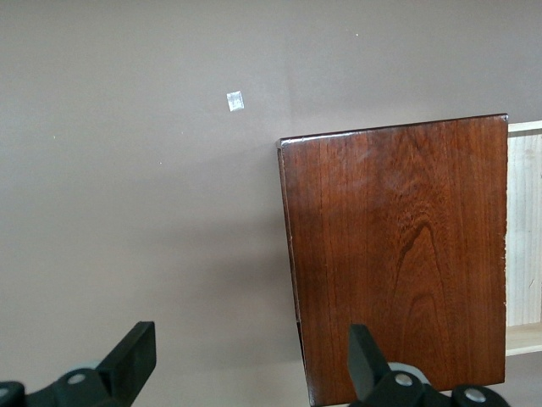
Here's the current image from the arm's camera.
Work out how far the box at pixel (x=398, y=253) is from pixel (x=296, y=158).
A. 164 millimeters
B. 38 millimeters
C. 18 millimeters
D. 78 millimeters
A.
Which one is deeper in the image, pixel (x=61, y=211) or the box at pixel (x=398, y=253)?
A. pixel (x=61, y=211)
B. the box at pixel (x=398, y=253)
A.
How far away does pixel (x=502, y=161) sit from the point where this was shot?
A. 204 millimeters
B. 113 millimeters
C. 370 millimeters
C.
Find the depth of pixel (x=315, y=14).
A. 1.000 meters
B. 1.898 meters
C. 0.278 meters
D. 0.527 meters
D.
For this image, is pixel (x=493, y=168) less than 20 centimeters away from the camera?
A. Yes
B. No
B.
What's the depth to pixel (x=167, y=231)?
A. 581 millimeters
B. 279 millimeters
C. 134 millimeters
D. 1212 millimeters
A.
